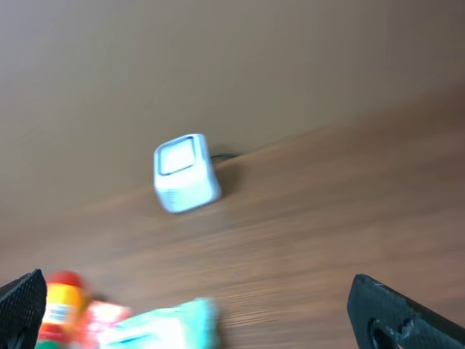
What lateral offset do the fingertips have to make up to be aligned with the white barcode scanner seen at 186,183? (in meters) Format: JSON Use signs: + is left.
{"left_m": 0.021}
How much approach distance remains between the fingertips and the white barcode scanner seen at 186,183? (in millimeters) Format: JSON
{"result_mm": 385}
